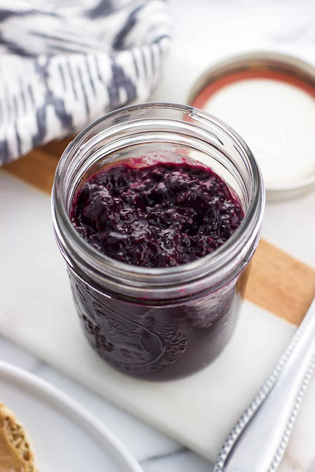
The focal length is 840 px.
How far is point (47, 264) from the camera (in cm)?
38.8
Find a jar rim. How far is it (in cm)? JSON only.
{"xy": [165, 272], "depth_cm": 27.3}
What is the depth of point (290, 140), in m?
0.401
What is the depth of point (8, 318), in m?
0.374
